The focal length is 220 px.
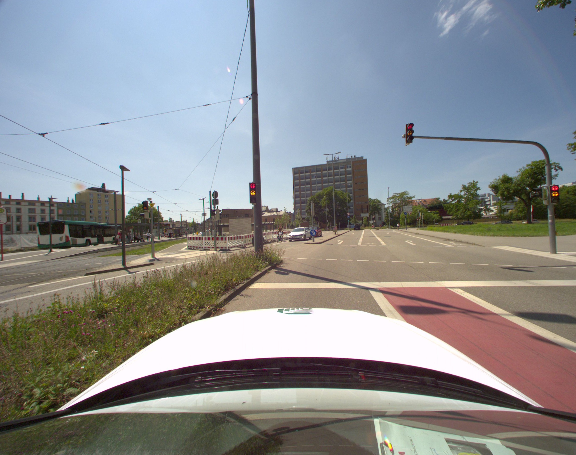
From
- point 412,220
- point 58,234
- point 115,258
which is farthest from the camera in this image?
point 412,220

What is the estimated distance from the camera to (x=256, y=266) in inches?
294

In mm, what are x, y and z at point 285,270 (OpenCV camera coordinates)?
(-232, 1532, 7516)

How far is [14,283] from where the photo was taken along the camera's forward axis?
760cm

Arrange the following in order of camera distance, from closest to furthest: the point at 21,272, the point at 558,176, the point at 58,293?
1. the point at 58,293
2. the point at 21,272
3. the point at 558,176

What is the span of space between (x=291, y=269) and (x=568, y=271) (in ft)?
28.2

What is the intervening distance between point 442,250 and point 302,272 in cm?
1002

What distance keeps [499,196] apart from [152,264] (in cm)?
5633

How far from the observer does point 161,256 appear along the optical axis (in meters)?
14.0

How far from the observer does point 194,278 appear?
4.17 m

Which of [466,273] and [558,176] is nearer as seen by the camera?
[466,273]

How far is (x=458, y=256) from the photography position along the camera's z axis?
33.3 feet

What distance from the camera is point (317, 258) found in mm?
10138

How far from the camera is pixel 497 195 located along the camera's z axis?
4175 centimetres

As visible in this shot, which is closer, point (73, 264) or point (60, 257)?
point (73, 264)

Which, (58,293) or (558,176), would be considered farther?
(558,176)

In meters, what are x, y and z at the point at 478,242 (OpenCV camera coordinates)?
(13.64, 1.14, 15.79)

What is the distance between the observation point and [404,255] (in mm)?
10667

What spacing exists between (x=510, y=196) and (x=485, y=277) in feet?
160

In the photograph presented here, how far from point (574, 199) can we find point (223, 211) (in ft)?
371

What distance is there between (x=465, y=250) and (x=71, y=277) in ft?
61.4

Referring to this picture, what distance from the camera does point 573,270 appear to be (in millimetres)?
6826

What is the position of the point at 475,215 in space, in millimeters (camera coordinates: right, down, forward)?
(62902, -3635, 73780)
